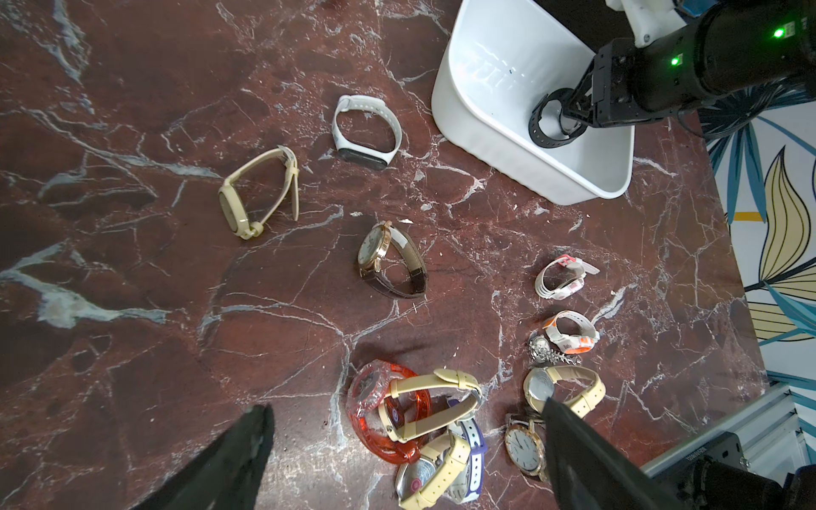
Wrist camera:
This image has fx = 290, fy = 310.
I need the approach-axis distance from the fingertips to the beige watch at (x=256, y=194). Tell me briefly.
16.8 cm forward.

Along the line the hand is pointing, how far ahead of the fingertips does the black watch at (x=540, y=125) lie? Tell me briefly.
The black watch at (x=540, y=125): 33.2 cm.

In the wrist camera's image, what's the vertical gap between the white-banded watch at (x=366, y=132) and the gripper's pointing direction? Tell me briefly.
Just 6.1 cm up.

How far is the storage box at (x=480, y=141) from my fingertips? Tell me briefly.
25.7 cm, roughly.

